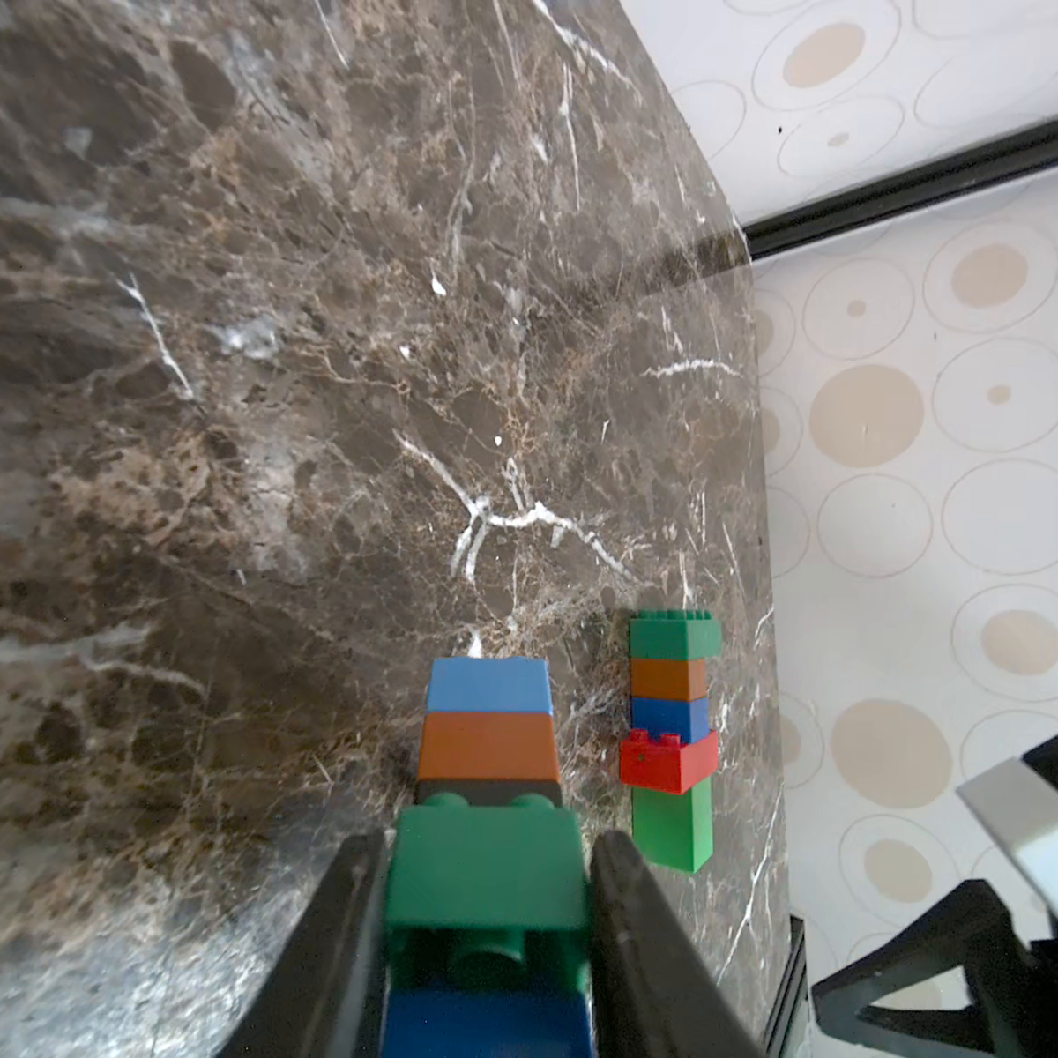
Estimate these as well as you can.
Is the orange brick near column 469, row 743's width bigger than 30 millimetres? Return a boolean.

False

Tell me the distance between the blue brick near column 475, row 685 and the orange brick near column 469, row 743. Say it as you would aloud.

Fourteen millimetres

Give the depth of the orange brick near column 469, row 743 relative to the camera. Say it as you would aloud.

One hundred twelve millimetres

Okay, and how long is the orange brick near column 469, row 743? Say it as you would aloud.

Twenty-five millimetres

